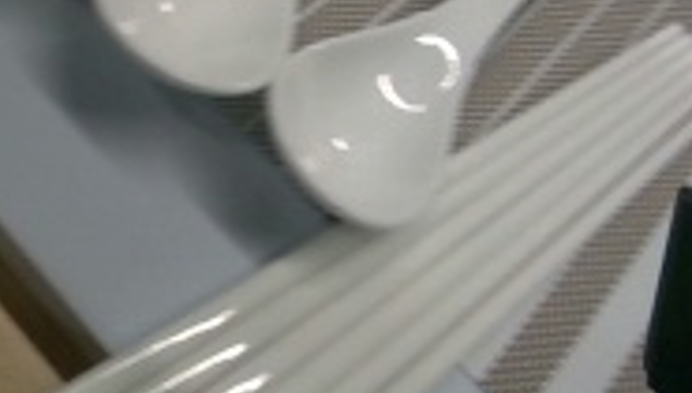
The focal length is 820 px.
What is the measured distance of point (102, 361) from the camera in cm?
15.2

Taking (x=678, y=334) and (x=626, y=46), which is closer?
(x=678, y=334)

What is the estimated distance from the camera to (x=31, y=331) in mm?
154

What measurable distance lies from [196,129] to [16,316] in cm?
5.6

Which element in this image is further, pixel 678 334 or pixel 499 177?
pixel 499 177

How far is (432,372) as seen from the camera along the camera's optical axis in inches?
7.10

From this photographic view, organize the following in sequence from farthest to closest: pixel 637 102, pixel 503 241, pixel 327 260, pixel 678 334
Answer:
pixel 637 102
pixel 503 241
pixel 327 260
pixel 678 334

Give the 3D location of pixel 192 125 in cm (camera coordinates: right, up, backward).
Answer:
(-3.4, 1.6, -17.8)

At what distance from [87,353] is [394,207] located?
0.072m

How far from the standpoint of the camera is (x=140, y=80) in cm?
17.6

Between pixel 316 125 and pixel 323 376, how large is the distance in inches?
2.03

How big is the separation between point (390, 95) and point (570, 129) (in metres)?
0.053

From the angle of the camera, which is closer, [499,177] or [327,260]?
[327,260]

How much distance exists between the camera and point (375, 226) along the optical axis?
0.177 metres

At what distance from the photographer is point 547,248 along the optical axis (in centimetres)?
20.6

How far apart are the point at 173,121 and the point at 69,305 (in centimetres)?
4.7

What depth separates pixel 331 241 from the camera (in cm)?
17.9

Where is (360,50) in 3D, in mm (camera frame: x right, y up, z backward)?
(3, 34, -190)

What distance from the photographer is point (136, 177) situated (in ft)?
0.548

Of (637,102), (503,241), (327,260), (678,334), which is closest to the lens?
(678,334)

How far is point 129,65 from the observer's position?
0.579ft

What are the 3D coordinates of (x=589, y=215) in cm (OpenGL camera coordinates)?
(5.8, -0.4, -21.6)

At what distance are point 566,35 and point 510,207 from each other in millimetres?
64
